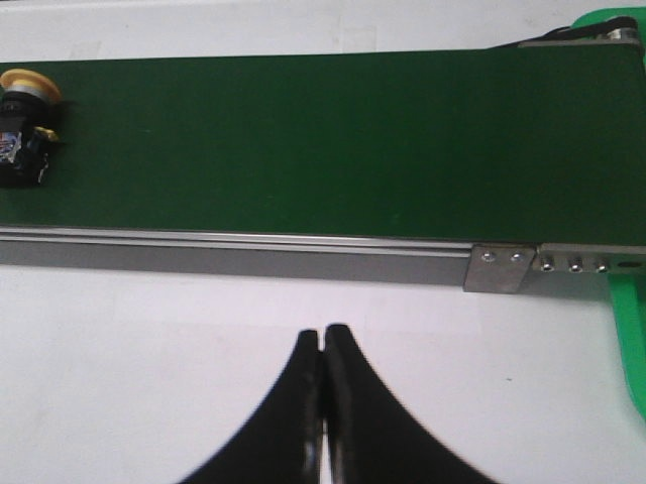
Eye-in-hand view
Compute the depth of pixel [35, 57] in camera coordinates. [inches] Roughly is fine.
About 20 in.
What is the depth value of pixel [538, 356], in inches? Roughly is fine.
Around 12 in.
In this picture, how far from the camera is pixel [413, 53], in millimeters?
Approximately 351 mm.
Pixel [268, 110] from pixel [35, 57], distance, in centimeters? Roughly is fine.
I'd say 32 cm.
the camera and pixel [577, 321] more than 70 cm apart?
no
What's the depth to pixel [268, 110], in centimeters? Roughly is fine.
35 cm.
